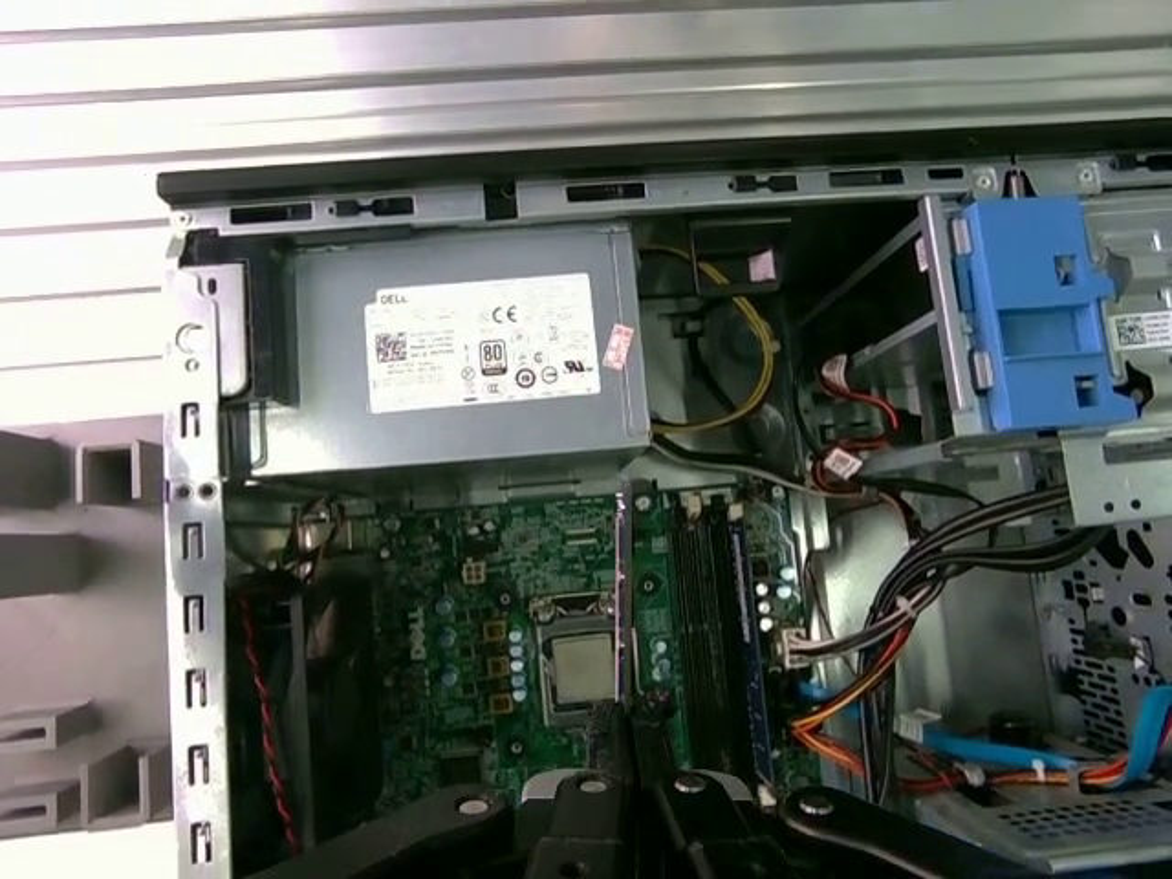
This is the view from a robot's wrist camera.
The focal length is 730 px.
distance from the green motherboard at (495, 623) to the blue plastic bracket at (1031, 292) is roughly 27.3 cm
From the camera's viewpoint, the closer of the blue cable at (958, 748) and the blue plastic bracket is the blue plastic bracket.
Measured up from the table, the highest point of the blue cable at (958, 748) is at 7.2 cm.
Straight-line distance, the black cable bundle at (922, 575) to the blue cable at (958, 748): 8.5 cm.
